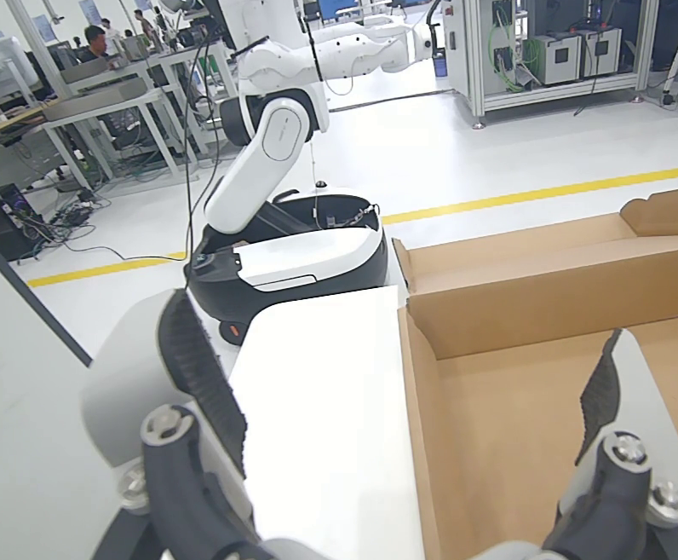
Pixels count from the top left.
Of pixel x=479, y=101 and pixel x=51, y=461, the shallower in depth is pixel x=51, y=461.
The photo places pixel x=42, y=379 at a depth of 47.6 cm.
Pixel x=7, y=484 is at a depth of 38.5 cm.
